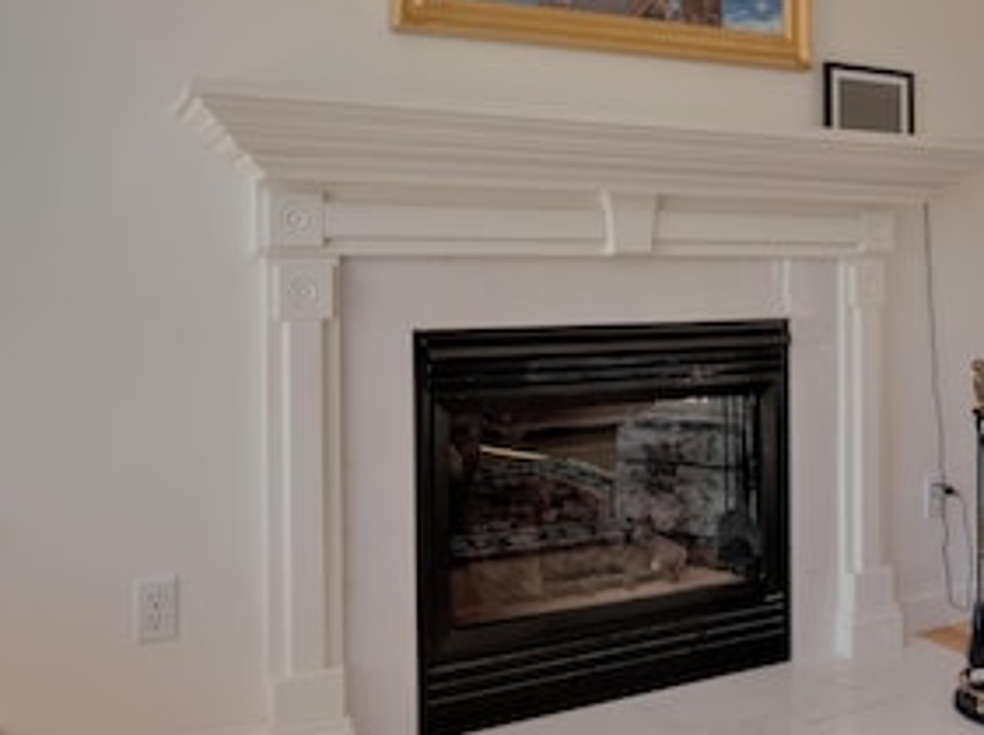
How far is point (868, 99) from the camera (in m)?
2.633
